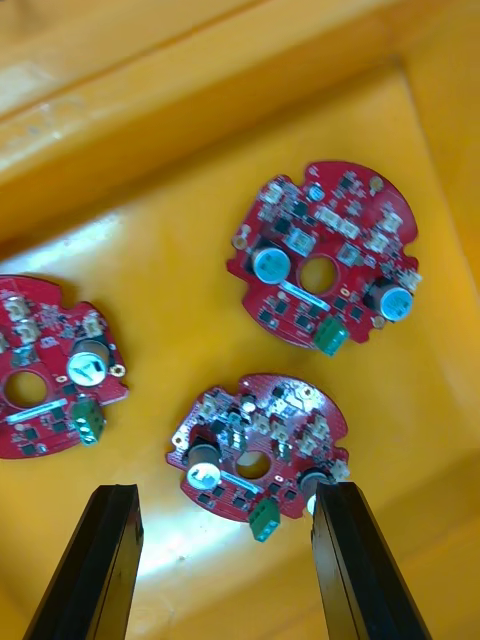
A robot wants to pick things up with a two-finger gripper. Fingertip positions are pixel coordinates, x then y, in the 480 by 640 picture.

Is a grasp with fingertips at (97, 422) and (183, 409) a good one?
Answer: No

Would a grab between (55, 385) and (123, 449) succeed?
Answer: Yes

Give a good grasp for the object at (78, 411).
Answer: [[58, 427], [120, 410]]

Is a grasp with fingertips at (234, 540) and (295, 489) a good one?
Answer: Yes

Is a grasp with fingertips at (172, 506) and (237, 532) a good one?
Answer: No

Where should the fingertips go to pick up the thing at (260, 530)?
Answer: [[240, 502], [285, 526]]

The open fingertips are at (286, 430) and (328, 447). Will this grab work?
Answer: Yes

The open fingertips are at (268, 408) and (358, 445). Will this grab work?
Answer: Yes

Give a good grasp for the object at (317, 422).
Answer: [[276, 408], [351, 447]]

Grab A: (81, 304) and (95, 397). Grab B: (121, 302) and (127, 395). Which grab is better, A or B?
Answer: A

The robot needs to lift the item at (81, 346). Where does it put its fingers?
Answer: [[47, 358], [130, 337]]

